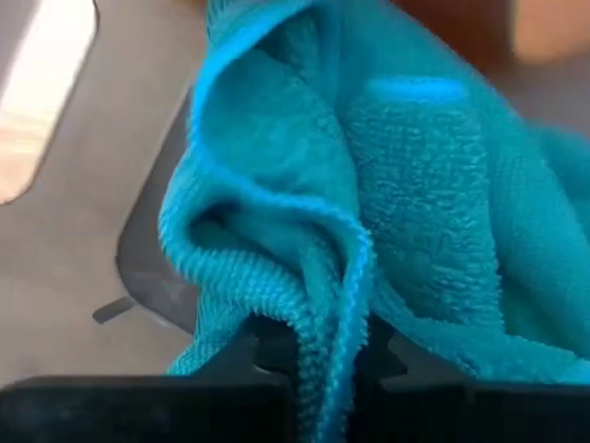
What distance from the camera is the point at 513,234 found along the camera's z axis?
0.115 metres

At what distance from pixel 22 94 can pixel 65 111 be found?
2.2 cm

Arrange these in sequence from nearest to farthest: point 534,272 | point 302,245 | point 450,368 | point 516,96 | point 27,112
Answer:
1. point 450,368
2. point 302,245
3. point 534,272
4. point 516,96
5. point 27,112

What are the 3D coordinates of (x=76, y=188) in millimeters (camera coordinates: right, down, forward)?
(-92, -14, 162)

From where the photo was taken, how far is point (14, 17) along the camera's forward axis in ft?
0.529

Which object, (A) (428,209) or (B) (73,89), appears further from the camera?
(B) (73,89)

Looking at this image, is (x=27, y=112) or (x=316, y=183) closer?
(x=316, y=183)

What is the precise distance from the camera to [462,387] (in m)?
0.040

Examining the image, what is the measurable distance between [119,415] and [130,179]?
13.9 cm

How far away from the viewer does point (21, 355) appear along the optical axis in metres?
0.168

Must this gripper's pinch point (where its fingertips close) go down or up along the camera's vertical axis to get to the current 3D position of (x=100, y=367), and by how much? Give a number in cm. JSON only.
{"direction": "down", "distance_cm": 4.3}

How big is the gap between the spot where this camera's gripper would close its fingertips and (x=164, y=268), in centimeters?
7.5

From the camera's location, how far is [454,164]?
0.345ft

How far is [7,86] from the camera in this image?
0.163 m

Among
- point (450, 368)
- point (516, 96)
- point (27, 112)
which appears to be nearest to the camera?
point (450, 368)

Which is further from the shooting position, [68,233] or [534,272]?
[68,233]

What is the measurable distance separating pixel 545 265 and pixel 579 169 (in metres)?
0.044

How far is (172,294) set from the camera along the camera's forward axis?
0.521 ft

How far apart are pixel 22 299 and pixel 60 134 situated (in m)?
0.074

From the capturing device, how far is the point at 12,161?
0.539ft

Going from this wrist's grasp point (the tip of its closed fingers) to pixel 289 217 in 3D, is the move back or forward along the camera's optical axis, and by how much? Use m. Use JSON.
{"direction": "back", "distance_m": 0.020}

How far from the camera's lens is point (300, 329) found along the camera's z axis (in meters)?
0.075

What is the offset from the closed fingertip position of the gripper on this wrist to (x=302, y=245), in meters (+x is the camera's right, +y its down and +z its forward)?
(-0.002, -0.014, -0.022)

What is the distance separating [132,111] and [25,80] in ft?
0.169

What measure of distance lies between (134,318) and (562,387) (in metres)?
0.156

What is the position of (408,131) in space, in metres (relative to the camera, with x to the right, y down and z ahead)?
(0.030, -0.024, 0.107)

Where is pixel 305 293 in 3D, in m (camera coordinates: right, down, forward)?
(0.002, 0.015, 0.083)
